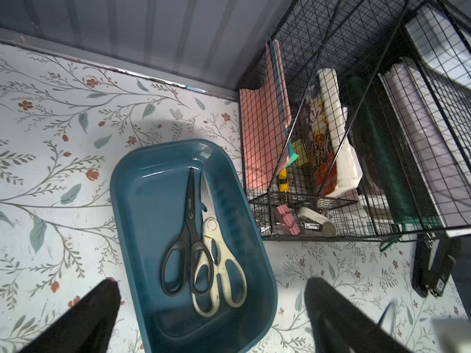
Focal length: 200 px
Q: lateral offset of the large black-handled scissors near (x=187, y=232) from the end effector's fingertips.
left: 3.2 cm
In the direction the gripper is pointing, how far off is the large black-handled scissors near (x=187, y=232)?
about 16.2 cm
